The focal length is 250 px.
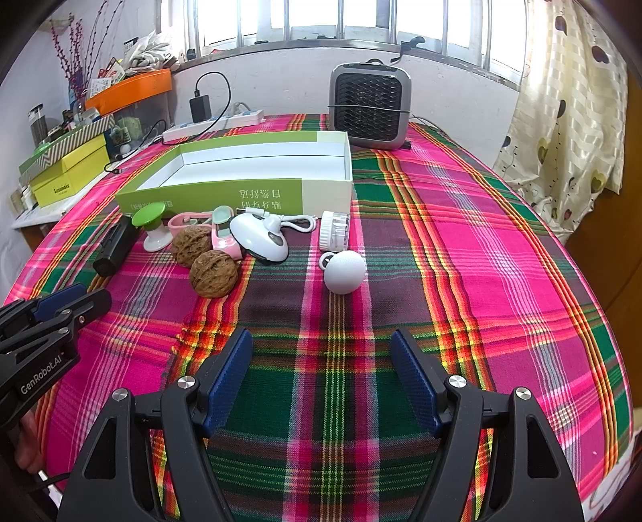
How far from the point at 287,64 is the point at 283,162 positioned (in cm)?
45.3

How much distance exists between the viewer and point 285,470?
0.077 m

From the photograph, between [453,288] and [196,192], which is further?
[196,192]

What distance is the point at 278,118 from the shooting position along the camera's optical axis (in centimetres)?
50.9

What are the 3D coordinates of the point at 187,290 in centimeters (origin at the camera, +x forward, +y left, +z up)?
(14.6, 8.6, -1.4)

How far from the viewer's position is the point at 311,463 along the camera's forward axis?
80 millimetres

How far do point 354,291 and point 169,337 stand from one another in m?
0.114

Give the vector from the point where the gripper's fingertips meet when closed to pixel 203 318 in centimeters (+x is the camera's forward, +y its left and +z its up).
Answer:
(0.2, 6.9, 0.8)

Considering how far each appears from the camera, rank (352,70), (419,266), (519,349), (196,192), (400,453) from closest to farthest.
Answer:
(400,453) < (519,349) < (419,266) < (196,192) < (352,70)

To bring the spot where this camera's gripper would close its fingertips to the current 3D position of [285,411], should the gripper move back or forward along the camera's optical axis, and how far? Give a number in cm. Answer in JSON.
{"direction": "back", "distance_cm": 3.2}

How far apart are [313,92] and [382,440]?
70.4 centimetres

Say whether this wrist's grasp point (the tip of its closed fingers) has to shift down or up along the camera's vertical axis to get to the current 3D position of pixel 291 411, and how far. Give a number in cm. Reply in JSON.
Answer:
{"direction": "down", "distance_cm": 2.7}

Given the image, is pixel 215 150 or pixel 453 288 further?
pixel 215 150

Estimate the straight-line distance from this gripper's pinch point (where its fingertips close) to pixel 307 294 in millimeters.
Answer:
28

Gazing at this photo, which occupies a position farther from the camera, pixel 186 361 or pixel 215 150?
pixel 215 150

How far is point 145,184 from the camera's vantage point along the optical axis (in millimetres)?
228

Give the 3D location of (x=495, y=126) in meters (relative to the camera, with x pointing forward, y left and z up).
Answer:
(0.493, -0.516, 0.418)

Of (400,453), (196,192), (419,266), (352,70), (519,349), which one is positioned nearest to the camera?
(400,453)

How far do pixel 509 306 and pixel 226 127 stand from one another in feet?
1.919

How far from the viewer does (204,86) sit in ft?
1.706

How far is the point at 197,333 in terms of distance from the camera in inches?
4.88

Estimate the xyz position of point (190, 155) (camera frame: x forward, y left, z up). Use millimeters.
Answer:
(293, 184, 163)

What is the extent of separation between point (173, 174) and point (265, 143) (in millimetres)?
136

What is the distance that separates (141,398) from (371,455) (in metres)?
0.093

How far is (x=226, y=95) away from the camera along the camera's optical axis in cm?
54.5

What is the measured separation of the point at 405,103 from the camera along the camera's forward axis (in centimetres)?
26.5

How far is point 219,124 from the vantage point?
454 mm
